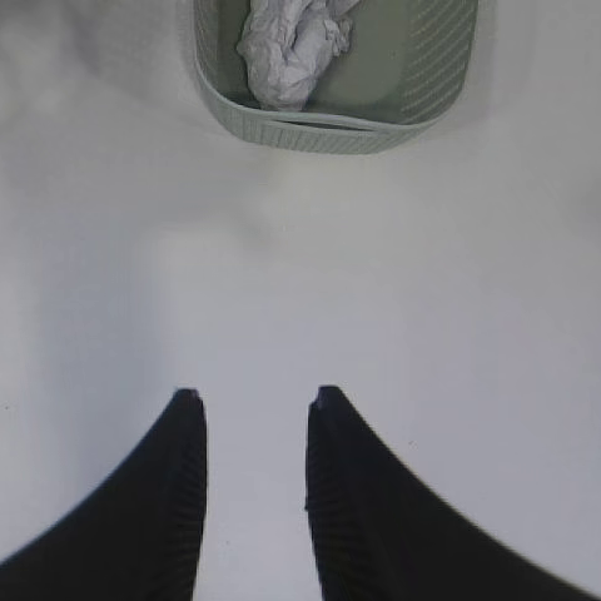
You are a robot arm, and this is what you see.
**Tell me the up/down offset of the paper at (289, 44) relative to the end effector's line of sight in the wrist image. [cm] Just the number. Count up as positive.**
+5

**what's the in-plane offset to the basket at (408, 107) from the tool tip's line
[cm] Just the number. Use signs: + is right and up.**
+11, +1

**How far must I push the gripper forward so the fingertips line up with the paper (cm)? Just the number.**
30

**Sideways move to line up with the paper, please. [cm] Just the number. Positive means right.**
+3

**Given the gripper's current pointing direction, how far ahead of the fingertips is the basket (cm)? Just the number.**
30

